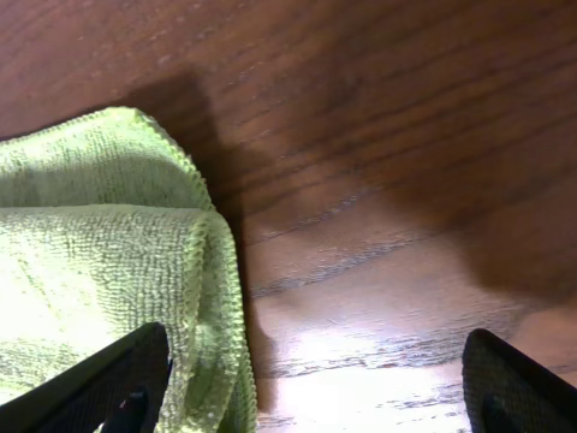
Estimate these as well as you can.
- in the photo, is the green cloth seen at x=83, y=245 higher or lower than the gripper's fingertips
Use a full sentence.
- In the photo, the green cloth seen at x=83, y=245 appears higher than the gripper's fingertips.
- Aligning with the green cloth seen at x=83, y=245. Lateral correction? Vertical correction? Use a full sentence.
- Aligning the claw with the green cloth in the end effector's frame takes 6.8 centimetres left and 1.5 centimetres up.
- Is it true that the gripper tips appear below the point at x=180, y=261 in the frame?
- Yes.
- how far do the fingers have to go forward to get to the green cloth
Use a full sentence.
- For the fingertips to be even with the green cloth, the arm must advance 2.8 centimetres.
